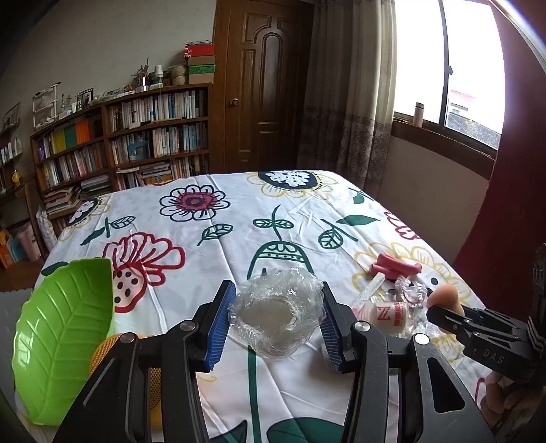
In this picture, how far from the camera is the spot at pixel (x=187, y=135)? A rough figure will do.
around 135 centimetres
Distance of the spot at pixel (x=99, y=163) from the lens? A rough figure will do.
around 112 centimetres
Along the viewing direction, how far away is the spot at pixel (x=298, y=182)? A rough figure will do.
around 52 centimetres
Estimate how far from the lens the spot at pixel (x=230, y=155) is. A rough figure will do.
around 169 centimetres
